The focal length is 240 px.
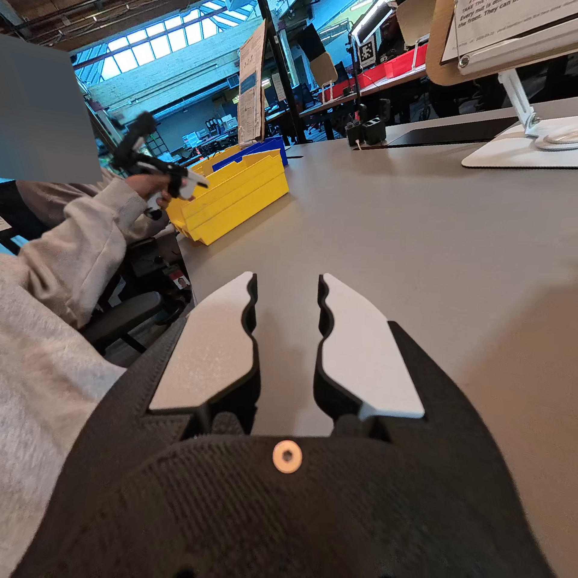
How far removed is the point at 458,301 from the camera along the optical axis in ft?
0.715

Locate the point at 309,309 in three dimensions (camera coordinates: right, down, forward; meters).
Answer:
(0.024, 0.024, 0.282)

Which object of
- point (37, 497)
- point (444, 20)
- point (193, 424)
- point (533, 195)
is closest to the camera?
point (193, 424)

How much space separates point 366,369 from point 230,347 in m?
0.044

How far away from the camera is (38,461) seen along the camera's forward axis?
0.173m

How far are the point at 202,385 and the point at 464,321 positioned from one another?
0.216 metres

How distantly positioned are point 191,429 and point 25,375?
26.4cm

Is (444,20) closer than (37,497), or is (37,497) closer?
(37,497)

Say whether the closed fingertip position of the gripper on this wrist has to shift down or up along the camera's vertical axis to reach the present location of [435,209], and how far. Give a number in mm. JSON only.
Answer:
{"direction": "up", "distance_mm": 103}

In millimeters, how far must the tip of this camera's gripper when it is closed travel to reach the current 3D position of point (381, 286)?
159

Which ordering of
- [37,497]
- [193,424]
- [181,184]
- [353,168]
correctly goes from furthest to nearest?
[353,168], [181,184], [37,497], [193,424]

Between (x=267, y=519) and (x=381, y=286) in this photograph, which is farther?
(x=381, y=286)

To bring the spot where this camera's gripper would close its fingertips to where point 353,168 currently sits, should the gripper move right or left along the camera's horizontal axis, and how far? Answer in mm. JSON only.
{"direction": "right", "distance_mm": 161}

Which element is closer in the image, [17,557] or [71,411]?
[17,557]

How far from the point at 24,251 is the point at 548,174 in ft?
2.413

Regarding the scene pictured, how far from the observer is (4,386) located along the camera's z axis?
0.183m

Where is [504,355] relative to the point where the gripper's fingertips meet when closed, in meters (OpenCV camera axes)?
(0.153, 0.054, 0.027)

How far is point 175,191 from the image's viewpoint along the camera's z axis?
0.546m

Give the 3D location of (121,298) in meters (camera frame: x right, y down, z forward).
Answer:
(-0.807, 0.046, 1.170)

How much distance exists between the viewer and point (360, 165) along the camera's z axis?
23.60 inches

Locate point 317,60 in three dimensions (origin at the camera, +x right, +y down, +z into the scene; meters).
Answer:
(0.270, -2.176, 2.305)

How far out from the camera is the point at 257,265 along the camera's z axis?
1.353 feet

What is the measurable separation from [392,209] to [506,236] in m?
0.159

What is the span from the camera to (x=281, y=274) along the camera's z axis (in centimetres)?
36.3

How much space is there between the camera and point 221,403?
6.6 cm

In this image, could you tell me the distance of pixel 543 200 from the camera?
27.2 centimetres

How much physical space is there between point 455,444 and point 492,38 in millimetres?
449
